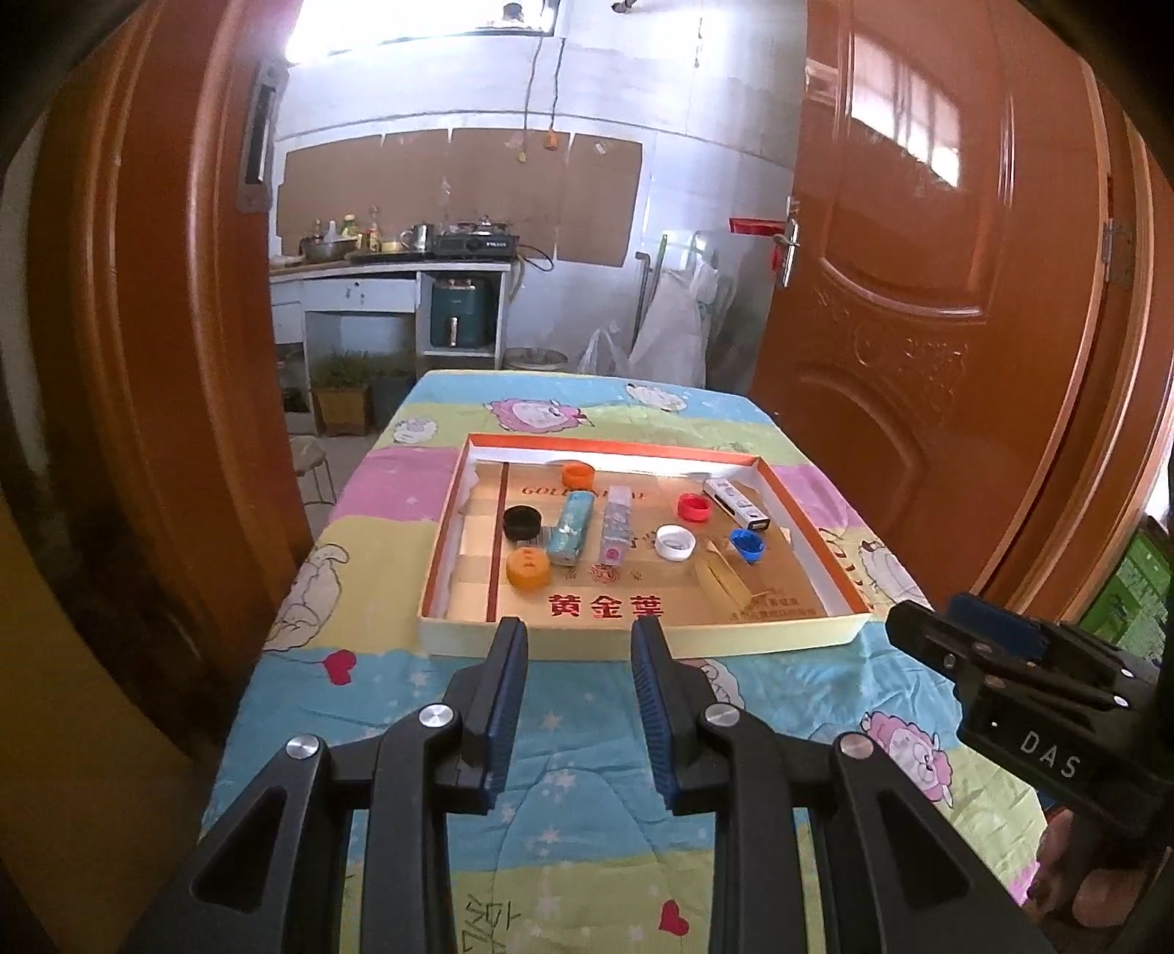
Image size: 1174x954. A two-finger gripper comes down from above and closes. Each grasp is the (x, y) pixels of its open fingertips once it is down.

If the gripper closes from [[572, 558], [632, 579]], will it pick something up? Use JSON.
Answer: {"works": false, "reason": "slips"}

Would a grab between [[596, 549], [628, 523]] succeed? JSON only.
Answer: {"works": false, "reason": "too_narrow"}

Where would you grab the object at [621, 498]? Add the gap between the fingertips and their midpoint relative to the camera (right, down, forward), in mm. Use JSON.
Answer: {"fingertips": [[588, 528], [638, 536]], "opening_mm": 40, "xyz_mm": [25, 15, 356]}

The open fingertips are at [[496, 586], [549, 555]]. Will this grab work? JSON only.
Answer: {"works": false, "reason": "blocked"}

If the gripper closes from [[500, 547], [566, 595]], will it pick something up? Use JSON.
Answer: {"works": true}

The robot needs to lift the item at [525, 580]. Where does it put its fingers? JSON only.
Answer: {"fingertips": [[491, 561], [567, 586]]}

